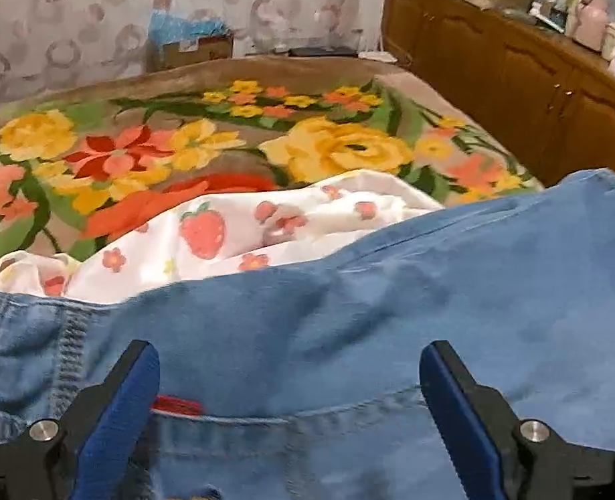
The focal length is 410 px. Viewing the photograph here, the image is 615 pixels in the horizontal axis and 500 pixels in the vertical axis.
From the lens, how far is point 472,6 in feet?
4.345

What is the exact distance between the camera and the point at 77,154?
28.74 inches

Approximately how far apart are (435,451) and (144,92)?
3.483ft

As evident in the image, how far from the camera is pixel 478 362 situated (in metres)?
0.176

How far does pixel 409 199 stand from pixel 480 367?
1.528 ft

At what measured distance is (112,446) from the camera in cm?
7.4

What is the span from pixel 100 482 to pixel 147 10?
176.9 centimetres

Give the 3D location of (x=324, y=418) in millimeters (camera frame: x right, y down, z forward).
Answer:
(7, 65, 152)

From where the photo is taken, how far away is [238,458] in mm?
130

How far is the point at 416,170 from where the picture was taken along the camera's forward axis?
0.800 m

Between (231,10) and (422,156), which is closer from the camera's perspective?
(422,156)

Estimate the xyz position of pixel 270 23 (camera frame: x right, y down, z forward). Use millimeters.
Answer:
(-156, -996, 1628)

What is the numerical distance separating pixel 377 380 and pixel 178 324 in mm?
86

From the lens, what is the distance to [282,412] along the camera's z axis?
14.5 cm

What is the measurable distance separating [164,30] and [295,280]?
5.360 feet

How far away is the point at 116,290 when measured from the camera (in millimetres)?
416

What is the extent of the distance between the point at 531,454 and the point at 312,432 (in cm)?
9.7

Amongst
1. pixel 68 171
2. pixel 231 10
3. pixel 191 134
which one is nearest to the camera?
pixel 68 171

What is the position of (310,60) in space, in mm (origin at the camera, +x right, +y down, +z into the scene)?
(15, -596, 1212)

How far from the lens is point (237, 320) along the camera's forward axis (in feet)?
0.475

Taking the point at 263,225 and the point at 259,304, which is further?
the point at 263,225

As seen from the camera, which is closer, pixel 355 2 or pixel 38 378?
pixel 38 378

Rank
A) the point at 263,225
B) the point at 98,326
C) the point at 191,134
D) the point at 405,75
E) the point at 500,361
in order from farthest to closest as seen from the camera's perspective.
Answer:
the point at 405,75
the point at 191,134
the point at 263,225
the point at 500,361
the point at 98,326
